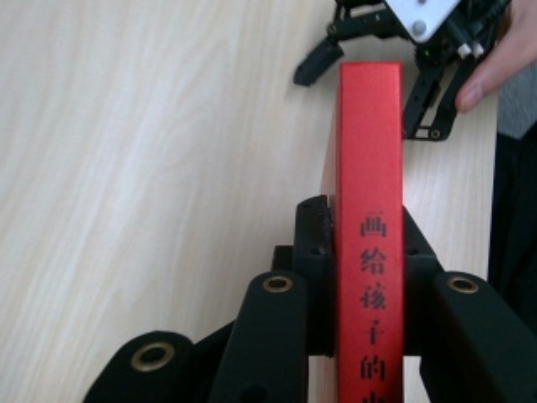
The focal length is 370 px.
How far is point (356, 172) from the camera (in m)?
0.075
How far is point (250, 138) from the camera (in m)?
0.281
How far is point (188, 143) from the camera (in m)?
0.276
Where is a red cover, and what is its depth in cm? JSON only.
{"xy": [368, 120], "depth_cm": 7.7}
